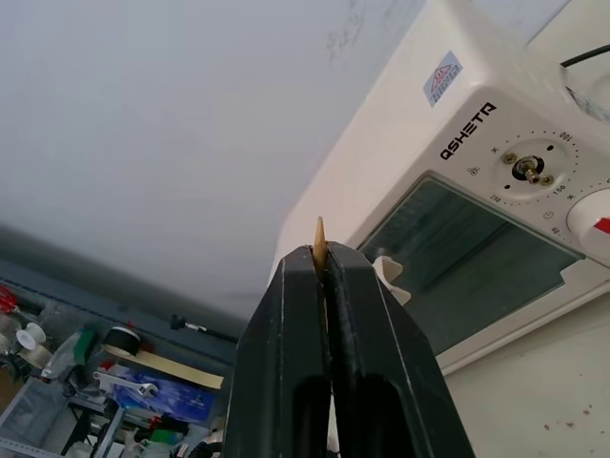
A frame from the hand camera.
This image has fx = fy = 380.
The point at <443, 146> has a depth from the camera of 0.200 m.
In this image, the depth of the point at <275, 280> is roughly 0.078 m.
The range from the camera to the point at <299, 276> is 0.075 m.
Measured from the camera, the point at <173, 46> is 0.590 m away.
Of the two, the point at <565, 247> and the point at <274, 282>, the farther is the point at <565, 247>.
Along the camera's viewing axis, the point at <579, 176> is 0.197 m out.
